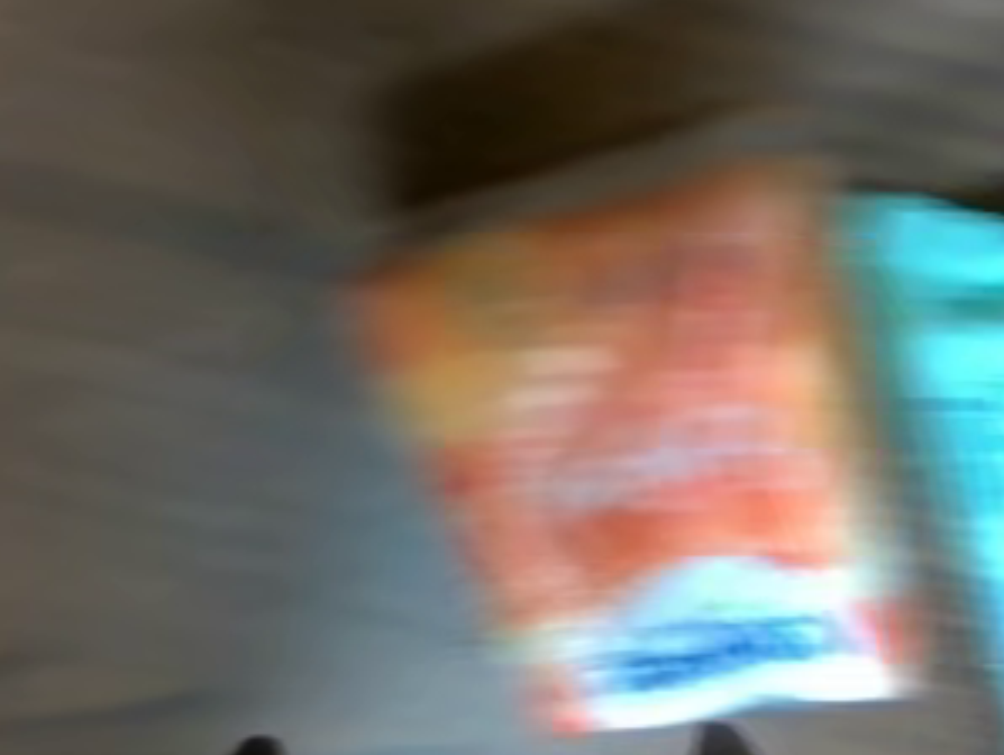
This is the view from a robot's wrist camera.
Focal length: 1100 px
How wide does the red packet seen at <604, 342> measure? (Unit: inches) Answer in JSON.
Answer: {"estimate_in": 1.9}
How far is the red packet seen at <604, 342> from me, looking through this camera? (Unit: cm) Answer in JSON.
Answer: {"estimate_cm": 12.1}
